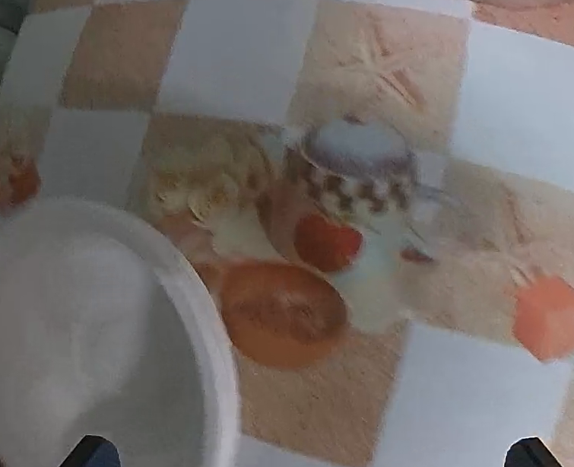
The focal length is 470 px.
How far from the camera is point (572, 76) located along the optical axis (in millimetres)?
154

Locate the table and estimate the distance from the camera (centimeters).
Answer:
(535,151), 15.6 centimeters

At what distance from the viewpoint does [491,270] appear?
15.6 centimetres

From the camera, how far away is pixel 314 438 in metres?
0.167

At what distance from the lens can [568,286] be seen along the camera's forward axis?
5.78 inches

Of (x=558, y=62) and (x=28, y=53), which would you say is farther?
(x=28, y=53)

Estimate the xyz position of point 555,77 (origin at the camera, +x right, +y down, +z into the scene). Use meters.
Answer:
(0.103, -0.065, 0.156)

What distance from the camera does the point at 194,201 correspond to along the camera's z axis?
0.193 m

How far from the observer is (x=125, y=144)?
8.13 inches

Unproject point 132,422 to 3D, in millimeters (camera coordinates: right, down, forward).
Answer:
(-71, 83, 190)

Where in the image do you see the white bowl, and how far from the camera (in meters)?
[94,373], 0.199 meters

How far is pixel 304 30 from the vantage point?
0.188 metres

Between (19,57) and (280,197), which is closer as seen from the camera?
(280,197)

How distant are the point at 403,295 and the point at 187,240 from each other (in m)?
0.089

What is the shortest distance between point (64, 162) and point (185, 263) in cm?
11.8

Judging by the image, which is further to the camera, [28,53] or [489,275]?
[28,53]

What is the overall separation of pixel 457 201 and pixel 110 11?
199 mm

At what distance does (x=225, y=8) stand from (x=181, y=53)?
29 millimetres

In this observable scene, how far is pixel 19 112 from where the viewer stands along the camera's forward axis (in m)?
0.231
